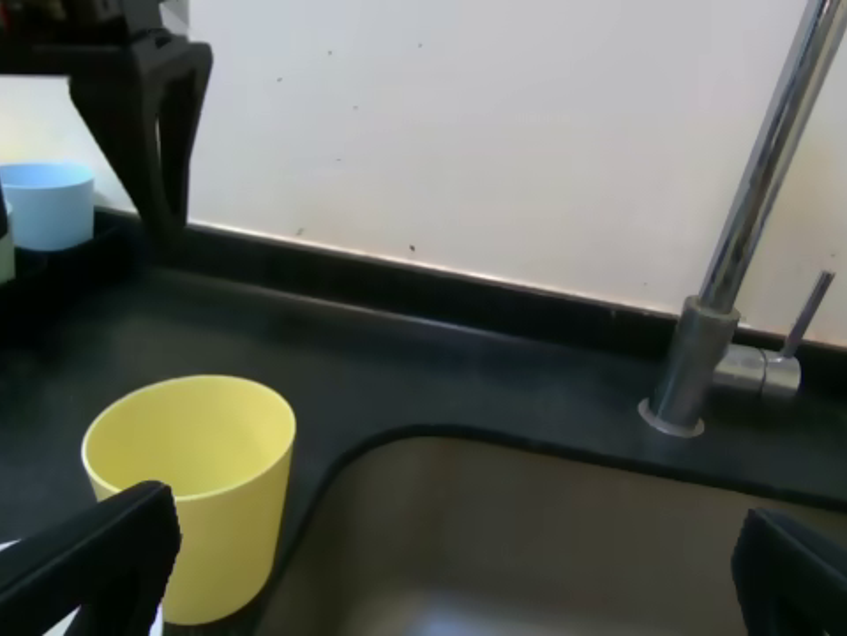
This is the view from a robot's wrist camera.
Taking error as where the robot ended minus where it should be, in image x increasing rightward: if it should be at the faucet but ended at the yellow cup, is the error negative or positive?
Negative.
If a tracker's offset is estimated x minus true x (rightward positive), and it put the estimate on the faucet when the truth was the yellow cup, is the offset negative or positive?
Positive.
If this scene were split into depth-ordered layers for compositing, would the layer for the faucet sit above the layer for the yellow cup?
No.
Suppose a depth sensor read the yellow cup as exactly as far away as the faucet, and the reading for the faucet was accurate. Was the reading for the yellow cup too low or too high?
Too high.
